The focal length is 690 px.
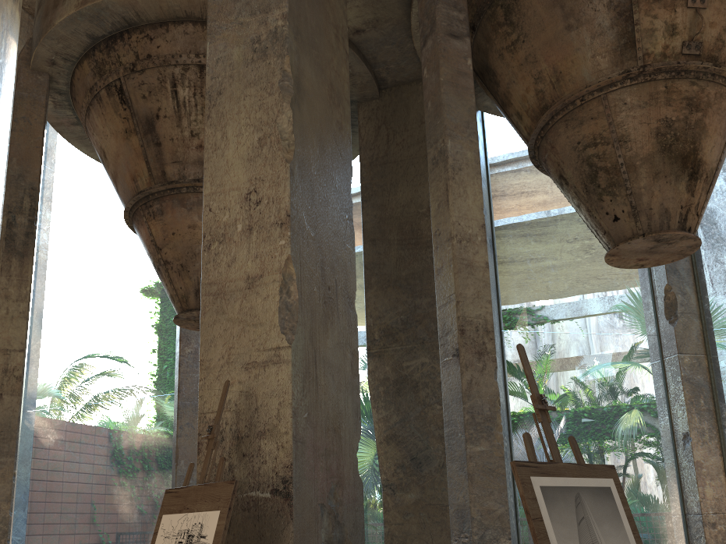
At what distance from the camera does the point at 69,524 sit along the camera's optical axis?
3130 cm

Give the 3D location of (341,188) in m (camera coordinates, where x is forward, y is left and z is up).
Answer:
(5.19, 0.16, 0.60)

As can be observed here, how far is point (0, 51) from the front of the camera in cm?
1133

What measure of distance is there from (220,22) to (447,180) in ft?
6.56

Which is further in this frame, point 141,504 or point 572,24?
point 141,504

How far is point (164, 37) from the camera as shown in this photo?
7.33m

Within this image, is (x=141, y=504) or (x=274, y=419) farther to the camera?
(x=141, y=504)

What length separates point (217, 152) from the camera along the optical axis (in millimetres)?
4592

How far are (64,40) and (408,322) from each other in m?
4.66

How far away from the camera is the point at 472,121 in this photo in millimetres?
5832

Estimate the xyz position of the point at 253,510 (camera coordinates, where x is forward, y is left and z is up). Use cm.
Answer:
(368, 61, -132)

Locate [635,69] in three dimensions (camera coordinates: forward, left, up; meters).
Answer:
(5.97, -2.26, 1.66)

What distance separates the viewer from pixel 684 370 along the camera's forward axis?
815 cm

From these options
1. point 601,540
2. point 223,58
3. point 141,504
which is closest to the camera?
point 601,540

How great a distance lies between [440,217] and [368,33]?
3.08 meters

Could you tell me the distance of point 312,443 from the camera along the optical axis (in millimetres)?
3970

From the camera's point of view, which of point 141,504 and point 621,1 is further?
point 141,504

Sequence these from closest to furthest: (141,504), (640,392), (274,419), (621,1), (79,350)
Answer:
(274,419) < (621,1) < (79,350) < (141,504) < (640,392)

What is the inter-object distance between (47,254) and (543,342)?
121 ft

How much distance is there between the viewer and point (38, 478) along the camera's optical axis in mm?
31458

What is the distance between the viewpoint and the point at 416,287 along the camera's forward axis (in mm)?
7635

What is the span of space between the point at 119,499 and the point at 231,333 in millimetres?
33981

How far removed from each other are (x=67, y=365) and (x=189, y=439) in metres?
15.1
